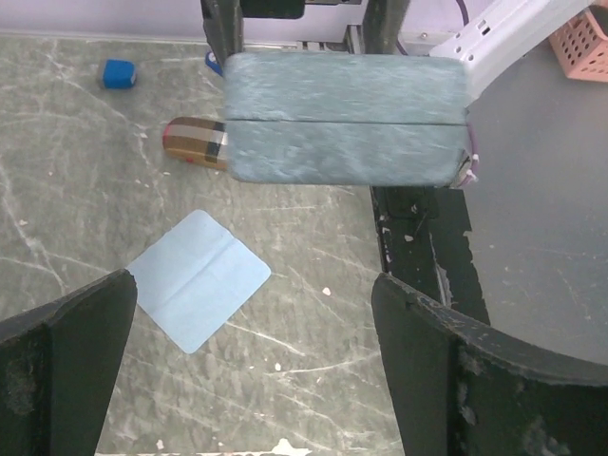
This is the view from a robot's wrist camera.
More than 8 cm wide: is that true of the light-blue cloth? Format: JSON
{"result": true}

